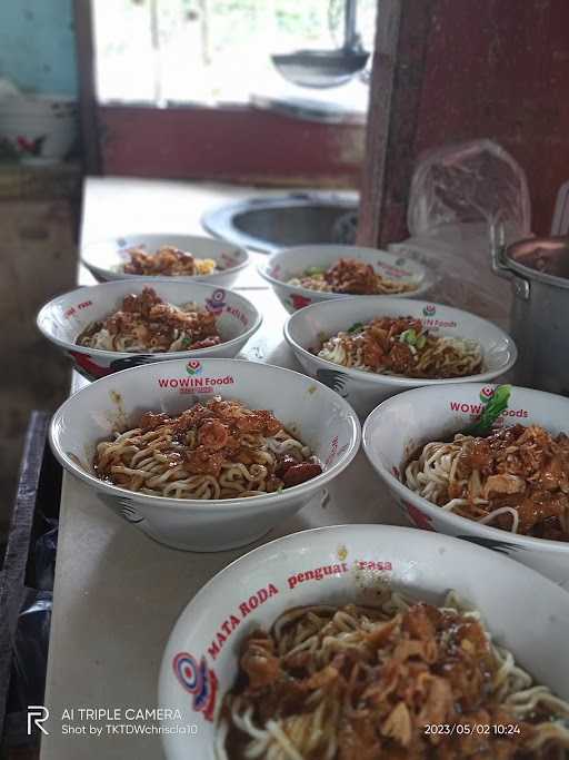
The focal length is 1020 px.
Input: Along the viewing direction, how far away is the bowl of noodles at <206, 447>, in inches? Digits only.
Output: 24
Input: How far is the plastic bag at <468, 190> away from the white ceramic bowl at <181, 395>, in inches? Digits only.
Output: 18
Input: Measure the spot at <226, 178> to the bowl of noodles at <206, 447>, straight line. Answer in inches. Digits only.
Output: 36
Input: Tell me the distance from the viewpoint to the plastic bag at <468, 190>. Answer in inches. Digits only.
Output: 39
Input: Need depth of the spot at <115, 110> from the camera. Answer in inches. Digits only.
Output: 54
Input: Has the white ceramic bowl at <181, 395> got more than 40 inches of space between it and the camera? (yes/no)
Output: no
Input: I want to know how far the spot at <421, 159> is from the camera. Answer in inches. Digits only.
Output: 38
